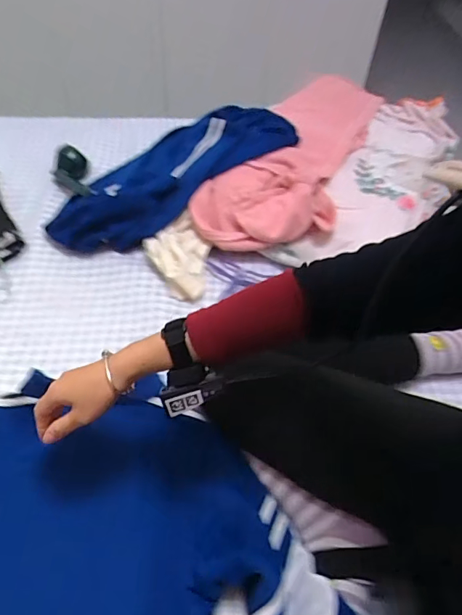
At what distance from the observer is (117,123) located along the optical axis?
47.74 inches

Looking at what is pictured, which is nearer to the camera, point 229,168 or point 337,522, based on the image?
point 337,522

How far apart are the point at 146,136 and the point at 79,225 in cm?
48.5

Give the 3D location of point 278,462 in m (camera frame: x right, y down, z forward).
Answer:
(0.065, 0.210, 0.618)

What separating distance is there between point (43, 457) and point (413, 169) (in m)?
0.899

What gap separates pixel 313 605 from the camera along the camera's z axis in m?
0.496

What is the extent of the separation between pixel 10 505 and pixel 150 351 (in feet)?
0.921

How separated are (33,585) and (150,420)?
0.229m

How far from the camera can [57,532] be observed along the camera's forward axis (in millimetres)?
549

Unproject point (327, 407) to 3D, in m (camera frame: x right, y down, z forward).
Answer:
(0.134, 0.138, 0.631)

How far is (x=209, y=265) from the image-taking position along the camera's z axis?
86.2 cm

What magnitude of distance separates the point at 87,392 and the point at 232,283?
412 millimetres

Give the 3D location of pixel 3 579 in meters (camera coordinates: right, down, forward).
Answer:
(-0.256, 0.307, 0.513)

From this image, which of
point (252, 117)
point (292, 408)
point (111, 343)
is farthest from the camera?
point (252, 117)

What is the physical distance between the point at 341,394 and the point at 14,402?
0.461m

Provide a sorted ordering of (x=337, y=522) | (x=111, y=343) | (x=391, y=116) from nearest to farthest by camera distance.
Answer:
(x=337, y=522) → (x=111, y=343) → (x=391, y=116)

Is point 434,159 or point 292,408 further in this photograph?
point 434,159

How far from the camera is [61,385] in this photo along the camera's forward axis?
0.497 metres

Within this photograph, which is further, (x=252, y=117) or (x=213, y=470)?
(x=252, y=117)

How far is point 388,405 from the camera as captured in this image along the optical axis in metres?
0.620

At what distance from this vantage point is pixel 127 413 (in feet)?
2.123

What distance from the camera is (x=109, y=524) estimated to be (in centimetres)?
56.2

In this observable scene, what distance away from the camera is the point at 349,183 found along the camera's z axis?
3.115ft
